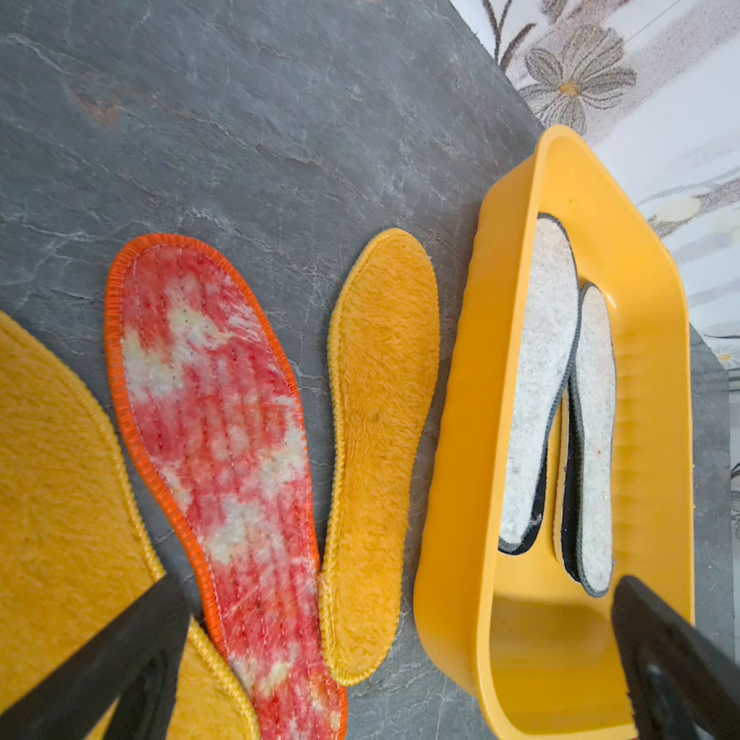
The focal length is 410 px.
> How distant is the grey-white felt insole at column 552, row 299 from the gripper fingertips, in mm? Roughly is fine. Digits only.
280
> How far to the left or right of where the gripper is pointing is the yellow insole at column 383, row 332, in mm? Roughly is fine. Digits only. Use signs: + is right.
-12
> The yellow insole at column 383, row 332 — how far ahead of the fingertips along the approach axis, in mm? Roughly is fine. Digits only.
165
